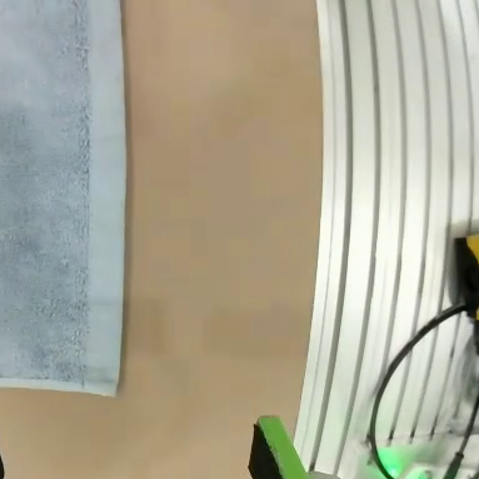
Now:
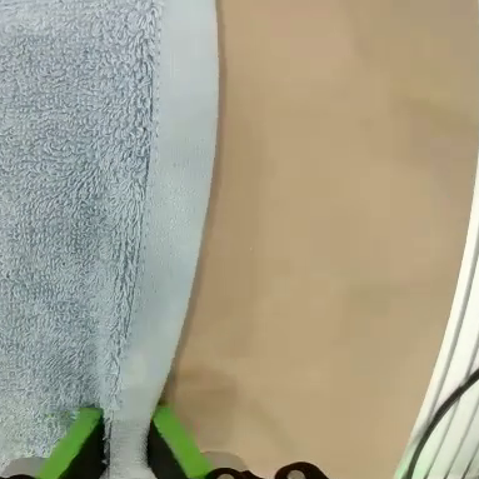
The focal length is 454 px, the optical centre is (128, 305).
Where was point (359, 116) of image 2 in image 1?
[212, 129]
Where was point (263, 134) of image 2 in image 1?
[151, 148]
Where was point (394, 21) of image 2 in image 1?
[236, 65]
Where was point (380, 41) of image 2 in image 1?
[225, 80]
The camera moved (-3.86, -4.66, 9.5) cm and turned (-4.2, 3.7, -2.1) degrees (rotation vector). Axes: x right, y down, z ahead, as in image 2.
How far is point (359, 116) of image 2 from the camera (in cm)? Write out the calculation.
Match in image 1: (212, 129)
Lens distortion: too large to triangulate
Estimated depth ~ 11.9 cm
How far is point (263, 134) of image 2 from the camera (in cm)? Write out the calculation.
Match in image 1: (151, 148)
Lens distortion: too large to triangulate
Estimated depth ~ 12.2 cm
